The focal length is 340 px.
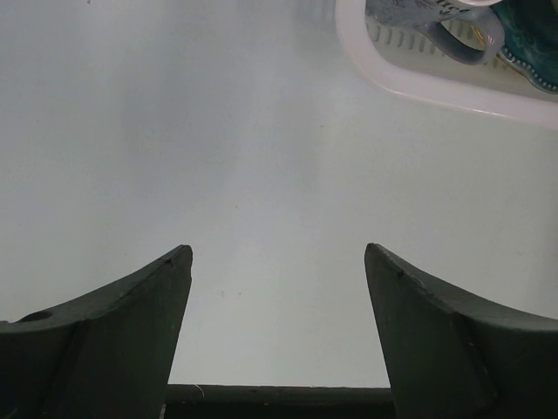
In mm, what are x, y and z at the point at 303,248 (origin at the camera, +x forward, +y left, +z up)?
(295, -19, -31)

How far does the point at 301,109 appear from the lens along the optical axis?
0.26m

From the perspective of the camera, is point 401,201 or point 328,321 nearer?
point 401,201

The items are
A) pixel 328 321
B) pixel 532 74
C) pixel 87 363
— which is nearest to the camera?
pixel 87 363

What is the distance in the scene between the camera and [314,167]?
27.7 centimetres

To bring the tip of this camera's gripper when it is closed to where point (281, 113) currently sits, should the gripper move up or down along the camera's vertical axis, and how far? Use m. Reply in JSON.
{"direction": "up", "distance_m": 0.094}

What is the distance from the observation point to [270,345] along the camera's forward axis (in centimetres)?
31.7

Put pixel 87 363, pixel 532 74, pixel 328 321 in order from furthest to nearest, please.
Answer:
pixel 328 321 → pixel 532 74 → pixel 87 363

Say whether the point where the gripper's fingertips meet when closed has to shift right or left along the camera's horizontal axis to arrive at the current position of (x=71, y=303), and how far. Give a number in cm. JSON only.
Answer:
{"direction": "left", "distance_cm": 5.3}

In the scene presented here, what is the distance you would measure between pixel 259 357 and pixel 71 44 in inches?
11.46

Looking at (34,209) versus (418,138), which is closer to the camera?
(34,209)

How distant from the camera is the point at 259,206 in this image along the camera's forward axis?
0.28 meters

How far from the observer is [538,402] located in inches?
2.16

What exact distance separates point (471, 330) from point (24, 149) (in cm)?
28.6

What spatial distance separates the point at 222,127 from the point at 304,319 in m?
0.18

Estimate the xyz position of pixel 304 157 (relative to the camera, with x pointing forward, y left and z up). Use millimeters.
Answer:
(274, -18, 44)

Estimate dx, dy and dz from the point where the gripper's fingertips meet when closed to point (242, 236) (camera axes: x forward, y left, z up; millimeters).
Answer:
(134, 31, -3)

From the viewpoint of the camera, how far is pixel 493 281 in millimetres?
340

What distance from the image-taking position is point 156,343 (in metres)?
0.11

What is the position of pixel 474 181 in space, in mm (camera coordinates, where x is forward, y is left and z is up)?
(305, -174, 28)

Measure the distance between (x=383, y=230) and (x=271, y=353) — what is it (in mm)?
155

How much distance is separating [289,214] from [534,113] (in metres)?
0.17

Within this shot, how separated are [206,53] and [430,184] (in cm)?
21.2

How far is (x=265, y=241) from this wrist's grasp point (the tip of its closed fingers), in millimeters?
139

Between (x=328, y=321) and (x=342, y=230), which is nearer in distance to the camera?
(x=342, y=230)

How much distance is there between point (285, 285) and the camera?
30.2 cm

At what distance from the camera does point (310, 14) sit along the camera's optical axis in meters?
0.24
